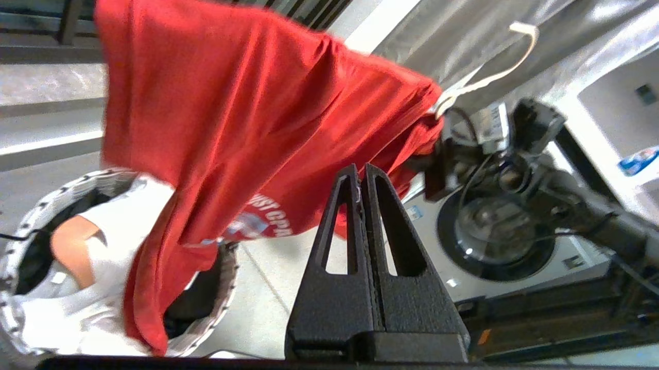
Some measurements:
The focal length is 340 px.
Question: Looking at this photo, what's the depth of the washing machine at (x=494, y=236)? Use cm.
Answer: About 161.0 centimetres

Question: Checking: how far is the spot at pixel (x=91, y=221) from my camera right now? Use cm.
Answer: About 55.6 centimetres

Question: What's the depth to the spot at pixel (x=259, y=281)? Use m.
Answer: About 1.102 metres

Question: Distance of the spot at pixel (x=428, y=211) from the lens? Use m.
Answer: About 1.576 metres

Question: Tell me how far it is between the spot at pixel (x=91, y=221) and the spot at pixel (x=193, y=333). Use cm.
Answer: About 26.4 centimetres

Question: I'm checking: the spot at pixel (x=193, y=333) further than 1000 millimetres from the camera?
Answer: No

